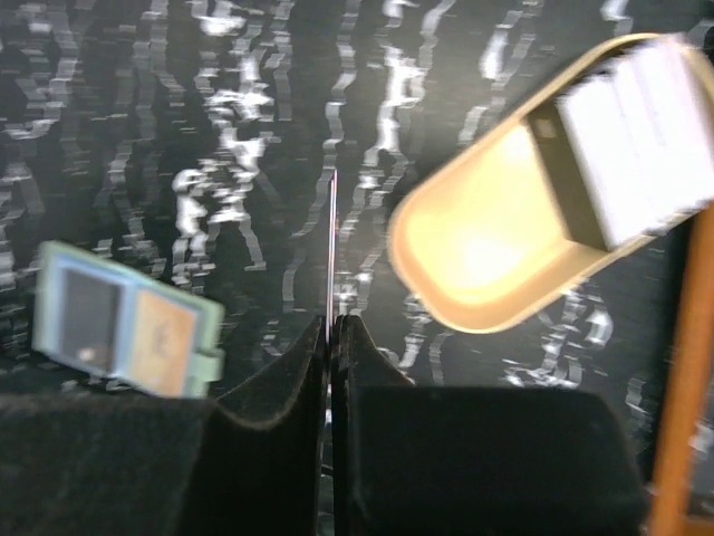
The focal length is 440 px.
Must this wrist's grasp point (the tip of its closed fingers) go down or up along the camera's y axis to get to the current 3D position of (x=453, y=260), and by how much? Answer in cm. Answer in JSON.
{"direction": "up", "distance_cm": 2.5}

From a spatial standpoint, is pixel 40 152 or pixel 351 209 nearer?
pixel 351 209

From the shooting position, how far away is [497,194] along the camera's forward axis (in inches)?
11.32

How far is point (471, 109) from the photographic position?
280 millimetres

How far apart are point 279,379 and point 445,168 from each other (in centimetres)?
22.6

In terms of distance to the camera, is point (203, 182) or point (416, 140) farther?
point (203, 182)

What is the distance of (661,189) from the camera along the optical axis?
8.76 inches

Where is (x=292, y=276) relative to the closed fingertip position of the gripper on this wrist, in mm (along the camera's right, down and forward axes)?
(-41, -14, 184)

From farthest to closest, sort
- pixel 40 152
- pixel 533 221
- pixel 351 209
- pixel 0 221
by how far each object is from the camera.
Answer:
pixel 0 221
pixel 40 152
pixel 351 209
pixel 533 221

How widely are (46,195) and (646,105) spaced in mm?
416

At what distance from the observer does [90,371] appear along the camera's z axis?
0.377 meters

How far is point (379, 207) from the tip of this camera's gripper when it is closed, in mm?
171

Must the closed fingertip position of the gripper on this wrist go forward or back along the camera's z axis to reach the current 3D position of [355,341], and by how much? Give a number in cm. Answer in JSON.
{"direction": "back", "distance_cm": 3.5}

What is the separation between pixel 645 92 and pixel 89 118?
1.182ft

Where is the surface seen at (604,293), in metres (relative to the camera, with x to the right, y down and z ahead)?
(0.169, 0.014, 0.299)

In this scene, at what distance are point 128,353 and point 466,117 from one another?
323 millimetres

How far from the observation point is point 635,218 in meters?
0.228

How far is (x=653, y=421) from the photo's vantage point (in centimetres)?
31.9

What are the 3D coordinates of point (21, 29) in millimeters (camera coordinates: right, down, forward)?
(-242, -175, 314)

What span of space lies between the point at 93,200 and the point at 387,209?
0.233 meters

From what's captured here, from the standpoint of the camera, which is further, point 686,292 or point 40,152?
point 40,152

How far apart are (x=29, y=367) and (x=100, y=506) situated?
1.581 feet

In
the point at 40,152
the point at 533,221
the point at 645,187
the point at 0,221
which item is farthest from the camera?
the point at 0,221

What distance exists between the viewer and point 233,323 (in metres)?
0.354

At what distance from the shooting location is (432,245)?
0.305 metres

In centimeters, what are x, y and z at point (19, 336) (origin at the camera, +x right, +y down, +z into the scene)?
(-30.8, 5.9, 39.5)

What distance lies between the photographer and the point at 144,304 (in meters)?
0.350
